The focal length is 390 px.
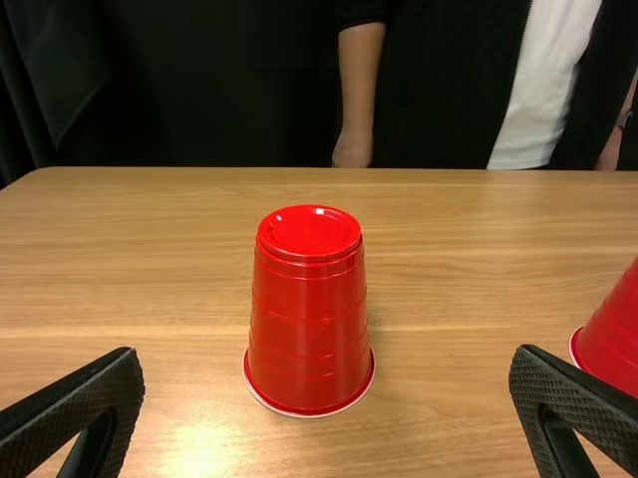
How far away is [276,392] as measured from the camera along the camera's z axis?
24.3 cm

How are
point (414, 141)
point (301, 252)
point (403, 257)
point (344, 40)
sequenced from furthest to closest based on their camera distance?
1. point (414, 141)
2. point (344, 40)
3. point (403, 257)
4. point (301, 252)

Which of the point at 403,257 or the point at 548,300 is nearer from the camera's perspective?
the point at 548,300

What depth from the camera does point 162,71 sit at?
61.9cm

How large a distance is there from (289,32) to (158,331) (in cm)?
50.6

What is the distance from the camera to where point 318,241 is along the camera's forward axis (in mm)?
218

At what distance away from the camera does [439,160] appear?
2.222ft

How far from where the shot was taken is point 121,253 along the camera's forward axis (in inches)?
15.69

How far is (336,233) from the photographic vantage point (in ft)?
0.74

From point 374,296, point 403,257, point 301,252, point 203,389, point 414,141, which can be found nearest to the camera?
point 301,252

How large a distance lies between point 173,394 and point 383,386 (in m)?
0.14

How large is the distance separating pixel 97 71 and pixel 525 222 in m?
0.66

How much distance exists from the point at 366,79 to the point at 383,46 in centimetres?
5.5

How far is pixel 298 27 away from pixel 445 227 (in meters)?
0.39

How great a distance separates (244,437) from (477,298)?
0.23 meters

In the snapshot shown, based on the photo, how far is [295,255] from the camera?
8.12 inches

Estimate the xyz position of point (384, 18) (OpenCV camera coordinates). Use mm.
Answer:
(93, -330, 583)

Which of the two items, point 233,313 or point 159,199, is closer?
point 233,313

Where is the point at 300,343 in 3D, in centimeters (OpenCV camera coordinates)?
(-1.3, 6.1, 22.5)

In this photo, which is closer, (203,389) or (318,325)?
(318,325)

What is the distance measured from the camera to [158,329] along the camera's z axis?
310 millimetres

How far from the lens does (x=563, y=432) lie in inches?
2.57

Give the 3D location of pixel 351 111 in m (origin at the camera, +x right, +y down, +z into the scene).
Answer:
(0.048, -0.208, 0.641)
